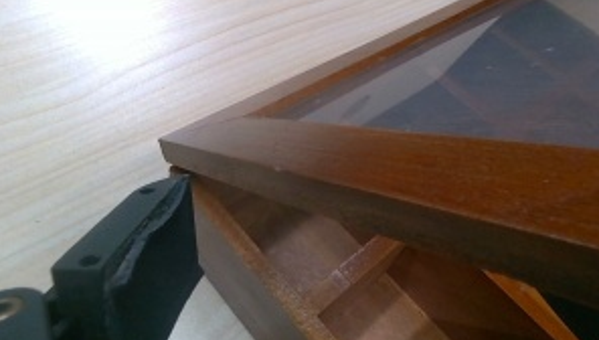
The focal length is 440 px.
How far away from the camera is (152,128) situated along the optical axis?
0.727 ft

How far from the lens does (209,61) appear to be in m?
0.257

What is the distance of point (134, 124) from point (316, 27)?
14.1cm

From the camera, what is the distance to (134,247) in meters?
0.076

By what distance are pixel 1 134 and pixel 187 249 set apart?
16.1cm

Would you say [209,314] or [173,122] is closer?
[209,314]

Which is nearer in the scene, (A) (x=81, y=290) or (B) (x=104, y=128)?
(A) (x=81, y=290)

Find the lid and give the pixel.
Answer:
(535, 81)

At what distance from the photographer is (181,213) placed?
9.4 cm

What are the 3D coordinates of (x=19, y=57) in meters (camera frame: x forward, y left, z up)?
(0.233, 0.147, 0.059)

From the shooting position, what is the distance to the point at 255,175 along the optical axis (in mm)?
104

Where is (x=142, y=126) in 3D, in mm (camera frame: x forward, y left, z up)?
(221, 78, 22)

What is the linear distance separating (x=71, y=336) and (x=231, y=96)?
190mm

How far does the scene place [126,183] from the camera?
201 millimetres

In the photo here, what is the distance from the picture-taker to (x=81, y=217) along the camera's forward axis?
18.8 cm

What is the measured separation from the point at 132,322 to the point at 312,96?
0.130 metres

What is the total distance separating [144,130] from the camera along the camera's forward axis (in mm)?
220

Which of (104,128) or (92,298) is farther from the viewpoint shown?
(104,128)
